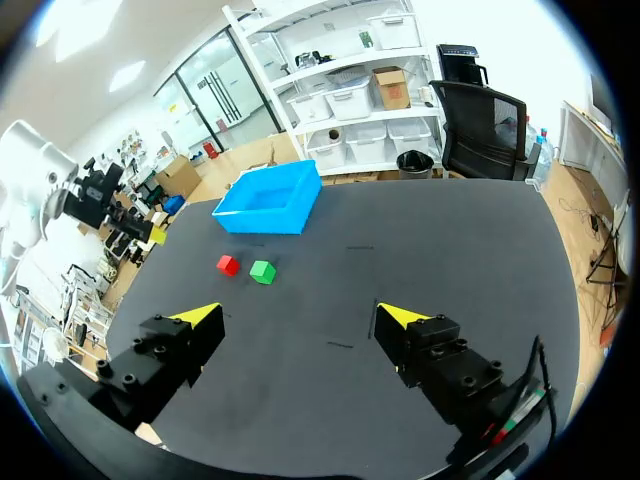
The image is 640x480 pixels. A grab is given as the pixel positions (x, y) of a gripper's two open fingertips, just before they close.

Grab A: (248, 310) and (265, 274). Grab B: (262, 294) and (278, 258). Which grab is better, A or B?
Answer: B

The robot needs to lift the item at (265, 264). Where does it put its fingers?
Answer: [[249, 277], [281, 276]]

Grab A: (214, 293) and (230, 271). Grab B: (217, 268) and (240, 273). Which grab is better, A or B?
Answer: B

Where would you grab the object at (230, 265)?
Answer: [[222, 278], [238, 257]]

